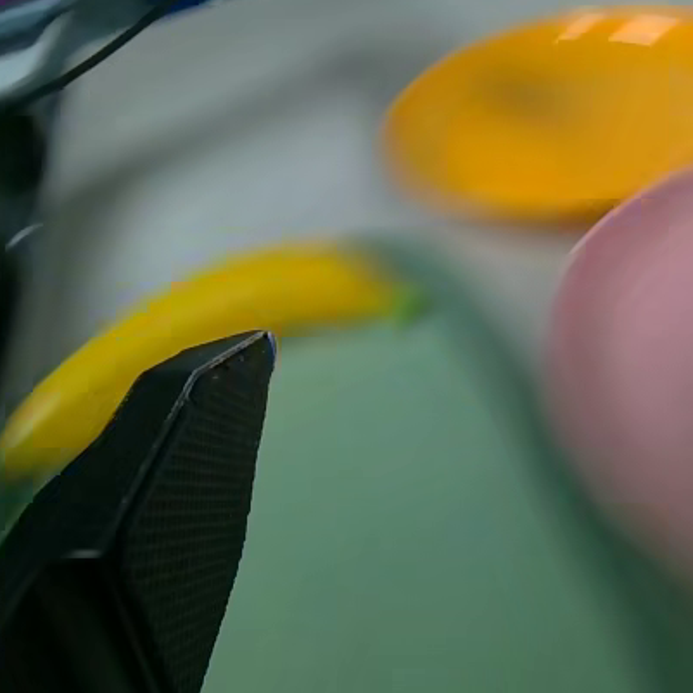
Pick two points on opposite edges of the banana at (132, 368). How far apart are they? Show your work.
Physical size ≈ 14.8 cm
Edge pixels: (4, 428), (369, 259)
Apparent size = √((369 − 4)² + (428 − 259)²) = 402 px
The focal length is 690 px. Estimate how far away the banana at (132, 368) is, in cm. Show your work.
Depth = focal length × physical size / apparent size = 690 × 14.8 / 402 = 25.4 cm
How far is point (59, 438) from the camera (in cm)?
24.6
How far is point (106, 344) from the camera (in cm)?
25.9
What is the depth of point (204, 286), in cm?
26.8
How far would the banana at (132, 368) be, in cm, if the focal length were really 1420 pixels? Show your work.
Depth = focal length × physical size / apparent size = 1420 × 14.8 / 402 = 52.3 cm
